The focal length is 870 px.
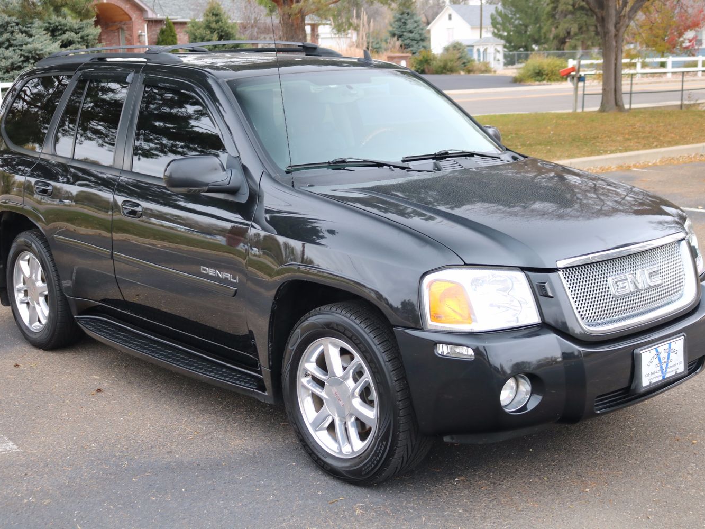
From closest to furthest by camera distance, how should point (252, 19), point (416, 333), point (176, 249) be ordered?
point (416, 333), point (176, 249), point (252, 19)

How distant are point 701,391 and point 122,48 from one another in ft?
13.6

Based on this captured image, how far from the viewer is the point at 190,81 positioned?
462cm

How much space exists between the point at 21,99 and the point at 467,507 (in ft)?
13.8

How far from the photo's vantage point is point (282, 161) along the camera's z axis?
4258 millimetres

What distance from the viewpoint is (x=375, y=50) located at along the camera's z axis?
1969 inches

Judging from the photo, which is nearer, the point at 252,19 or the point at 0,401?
the point at 0,401

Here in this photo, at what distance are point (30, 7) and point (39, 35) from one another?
22720mm

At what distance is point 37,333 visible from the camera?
582 centimetres

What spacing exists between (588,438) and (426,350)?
1.32m

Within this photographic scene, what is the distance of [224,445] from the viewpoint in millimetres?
4274

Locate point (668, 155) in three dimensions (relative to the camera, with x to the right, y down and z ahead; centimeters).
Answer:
(534, -185, 1481)

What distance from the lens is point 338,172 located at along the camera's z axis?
14.1 ft

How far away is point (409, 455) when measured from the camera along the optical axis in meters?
3.60

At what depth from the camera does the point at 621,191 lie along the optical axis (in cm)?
433

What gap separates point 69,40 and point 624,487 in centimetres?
3411

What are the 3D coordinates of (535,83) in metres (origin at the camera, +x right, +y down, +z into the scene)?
(8.86, -8.74, 42.26)

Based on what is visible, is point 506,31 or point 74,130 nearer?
point 74,130

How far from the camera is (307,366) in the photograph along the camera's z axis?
389 centimetres

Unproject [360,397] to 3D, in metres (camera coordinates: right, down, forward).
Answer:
(0.03, 0.57, 3.78)

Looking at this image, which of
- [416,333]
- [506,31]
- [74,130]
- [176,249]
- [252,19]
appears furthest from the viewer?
[506,31]

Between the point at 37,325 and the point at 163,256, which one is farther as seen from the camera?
the point at 37,325

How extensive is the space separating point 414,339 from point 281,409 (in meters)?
1.56
